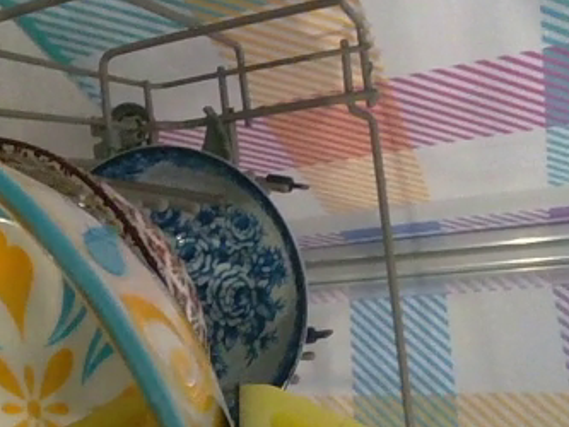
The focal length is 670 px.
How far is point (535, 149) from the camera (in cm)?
47.1
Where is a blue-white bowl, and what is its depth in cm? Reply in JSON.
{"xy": [236, 248], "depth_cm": 29.1}
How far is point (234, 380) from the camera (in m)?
0.274
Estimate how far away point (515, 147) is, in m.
0.470
